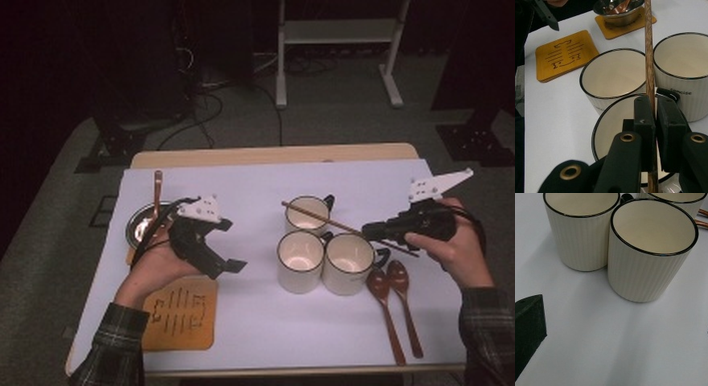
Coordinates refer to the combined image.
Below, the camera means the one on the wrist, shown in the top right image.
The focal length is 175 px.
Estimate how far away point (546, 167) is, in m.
0.25
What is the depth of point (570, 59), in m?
0.39
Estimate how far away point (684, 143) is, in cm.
6.8
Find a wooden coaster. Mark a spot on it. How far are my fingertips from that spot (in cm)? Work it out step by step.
Where the fingertips would meet: pixel (649, 106), depth ≈ 11.2 cm
Wooden coaster: pixel (565, 55), depth ≈ 40.6 cm
Forward = object depth - fingertip depth = 40.6 - 11.2 = 29.4 cm
Right of the fingertips ≈ -17.3 cm
Down from the fingertips ≈ -10.3 cm
Distance = √(forward² + right² + down²) = √(29.4² + (-17.3)² + (-10.3)²) = 35.6 cm
